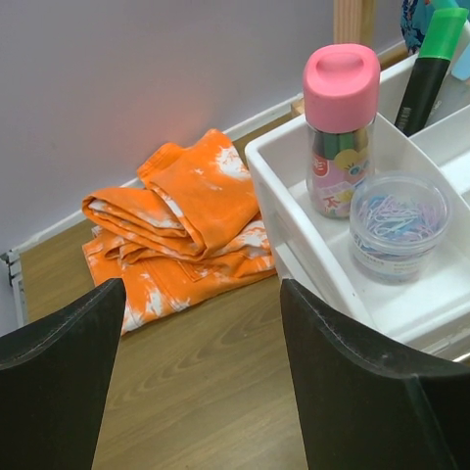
- How far forward until the jaws are level with the green-black highlighter at [441, 41]? Roughly is fine.
- About 19 cm
- Camera-to-pink-lidded tube at [343, 72] range? Roughly is fine.
- About 21 cm
- Exercise: find the lateral displacement from the fingertips to the pink-lidded tube at [343, 72]. Roughly is fine.
- 8 cm right
- How far ahead along the tool axis is the orange cloth at [183, 239] from the TCP? Roughly is fine.
- About 25 cm
- Sideways distance, fingertips to the green-black highlighter at [441, 41]? Roughly is fine.
- 16 cm right
